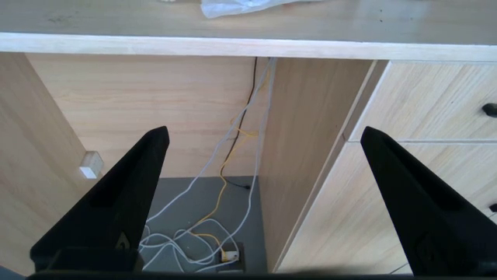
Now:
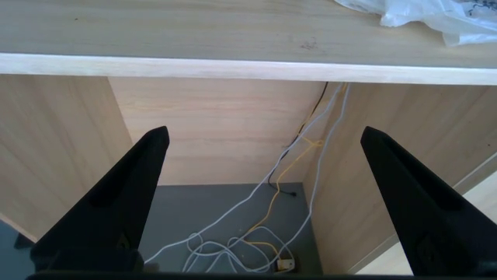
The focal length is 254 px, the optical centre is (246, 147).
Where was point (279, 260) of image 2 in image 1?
[223, 251]
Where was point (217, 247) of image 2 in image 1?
[162, 239]
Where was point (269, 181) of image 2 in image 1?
[222, 174]
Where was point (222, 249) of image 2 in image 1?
[167, 240]
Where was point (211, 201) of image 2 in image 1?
[164, 193]
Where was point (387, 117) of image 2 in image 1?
[292, 103]
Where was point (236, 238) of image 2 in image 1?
[183, 230]
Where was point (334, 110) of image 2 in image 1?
[267, 100]
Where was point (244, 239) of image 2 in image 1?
[191, 231]
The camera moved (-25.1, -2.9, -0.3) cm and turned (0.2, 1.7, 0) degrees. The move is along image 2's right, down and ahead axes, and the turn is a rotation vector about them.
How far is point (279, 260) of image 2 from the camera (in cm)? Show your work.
Match in image 1: (223, 251)
Lens distortion: small
Corrected for the turn = (223, 251) rotated by (-0.2, -1.7, 0) degrees = (215, 252)
Shift in x = 215 - 279 = -64 px
Pixels from centre = 215 - 246 = -31 px
Depth = (focal length * move right - pixels from centre * move ahead) / shift = (254 * (-25.1) - (-31) * (-0.3)) / (-64) = (-6375.4 - 9.3) / (-64) = -6384.7 / (-64) = 99.8 cm
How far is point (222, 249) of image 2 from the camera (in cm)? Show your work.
Match in image 1: (167, 240)
Lens distortion: small
Corrected for the turn = (167, 240) rotated by (-0.2, -1.7, 0) degrees = (159, 242)
Shift in x = 159 - 222 = -63 px
Pixels from centre = 159 - 246 = -87 px
Depth = (focal length * move right - pixels from centre * move ahead) / shift = (254 * (-25.1) - (-87) * (-0.3)) / (-63) = (-6375.4 - 26.1) / (-63) = -6401.5 / (-63) = 101.6 cm
